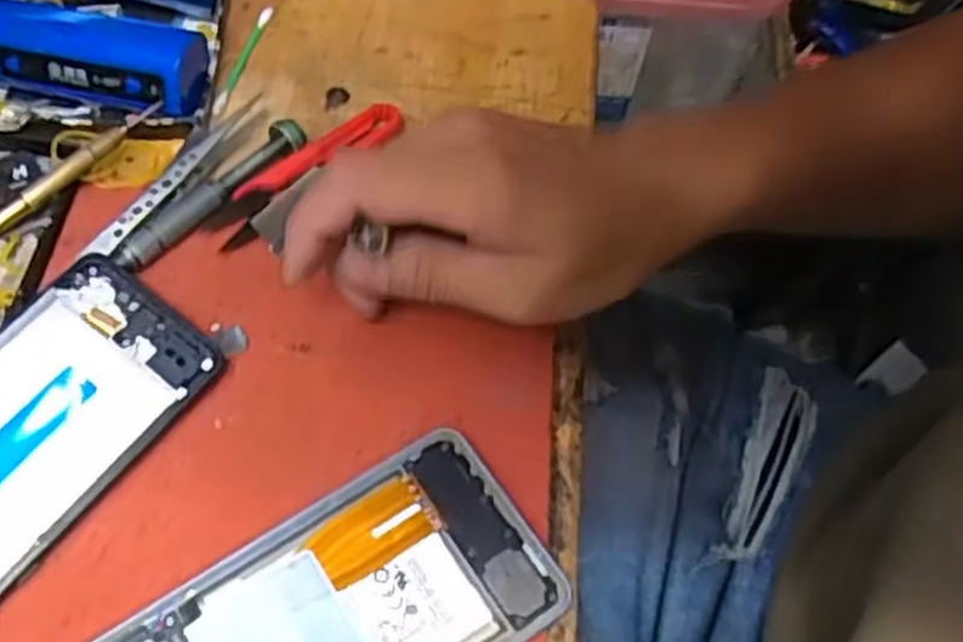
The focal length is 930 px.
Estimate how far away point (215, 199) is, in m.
0.379
